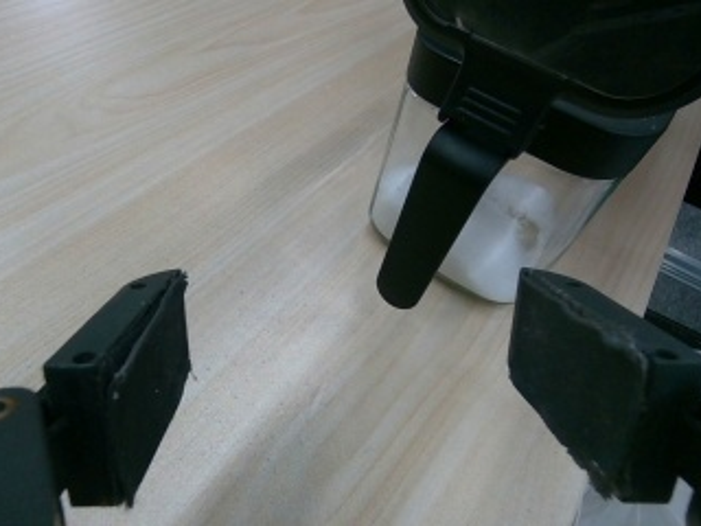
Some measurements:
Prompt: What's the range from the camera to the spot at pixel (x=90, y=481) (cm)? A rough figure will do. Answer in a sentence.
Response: It's roughly 6 cm from the lens.

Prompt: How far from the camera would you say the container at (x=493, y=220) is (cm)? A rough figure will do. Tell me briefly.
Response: 17 cm, roughly.

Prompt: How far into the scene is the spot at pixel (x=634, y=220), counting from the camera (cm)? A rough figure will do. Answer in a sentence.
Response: It's about 24 cm away.

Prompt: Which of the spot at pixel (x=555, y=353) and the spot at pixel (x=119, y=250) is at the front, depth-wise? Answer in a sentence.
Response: I'd say the spot at pixel (x=555, y=353).

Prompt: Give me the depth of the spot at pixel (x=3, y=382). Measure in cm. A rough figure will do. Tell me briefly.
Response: Depth: 14 cm.

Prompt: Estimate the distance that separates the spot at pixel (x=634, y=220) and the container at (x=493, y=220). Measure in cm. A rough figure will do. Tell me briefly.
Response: About 12 cm, straight-line.

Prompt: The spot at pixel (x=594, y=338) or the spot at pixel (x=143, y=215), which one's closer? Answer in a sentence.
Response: The spot at pixel (x=594, y=338) sits closer.

